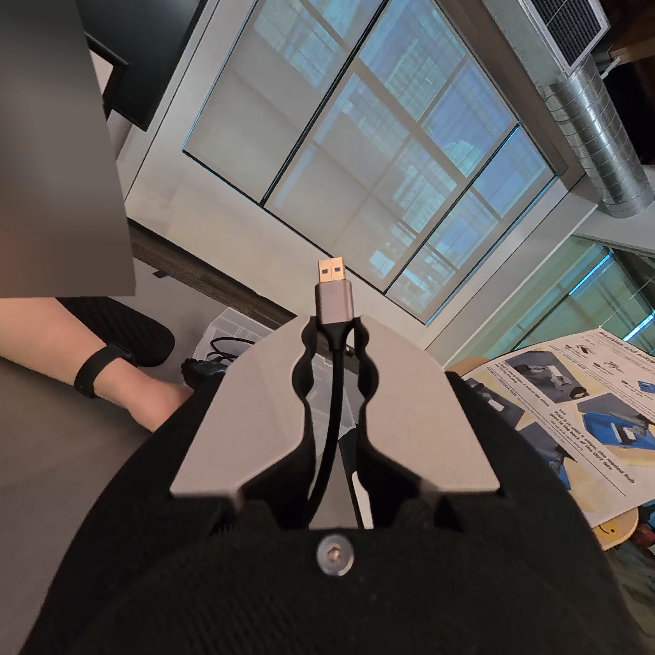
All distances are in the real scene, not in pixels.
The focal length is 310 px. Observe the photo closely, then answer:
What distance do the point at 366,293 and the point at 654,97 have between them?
291.0cm

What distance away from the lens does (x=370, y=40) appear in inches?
98.26

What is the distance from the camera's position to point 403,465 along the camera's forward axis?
0.219ft

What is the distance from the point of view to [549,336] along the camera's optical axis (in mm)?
4204

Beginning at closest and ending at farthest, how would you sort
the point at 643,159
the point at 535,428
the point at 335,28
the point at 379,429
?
the point at 379,429 < the point at 535,428 < the point at 335,28 < the point at 643,159

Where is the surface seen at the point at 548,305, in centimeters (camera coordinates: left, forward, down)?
(-288.9, 396.3, -27.9)

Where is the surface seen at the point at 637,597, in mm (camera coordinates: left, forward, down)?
(-3184, 2999, 2764)

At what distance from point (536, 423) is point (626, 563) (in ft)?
18.089

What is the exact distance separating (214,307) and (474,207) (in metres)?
3.254

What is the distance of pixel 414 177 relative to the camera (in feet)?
9.887

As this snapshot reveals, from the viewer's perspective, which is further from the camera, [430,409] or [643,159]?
[643,159]

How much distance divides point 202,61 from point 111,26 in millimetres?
1502

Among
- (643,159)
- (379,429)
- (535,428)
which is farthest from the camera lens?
(643,159)

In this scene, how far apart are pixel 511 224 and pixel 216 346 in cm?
374.7

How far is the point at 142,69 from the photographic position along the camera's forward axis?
118.6 cm

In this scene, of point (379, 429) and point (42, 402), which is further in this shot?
point (42, 402)

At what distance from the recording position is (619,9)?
2203 mm

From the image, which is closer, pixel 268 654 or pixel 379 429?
pixel 268 654

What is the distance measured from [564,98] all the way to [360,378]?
312.5 centimetres

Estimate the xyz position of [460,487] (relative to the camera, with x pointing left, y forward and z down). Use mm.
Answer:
(-27, 62, 33)

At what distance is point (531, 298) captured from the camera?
3342mm

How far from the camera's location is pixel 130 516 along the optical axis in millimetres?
60

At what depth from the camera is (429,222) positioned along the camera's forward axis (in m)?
3.236
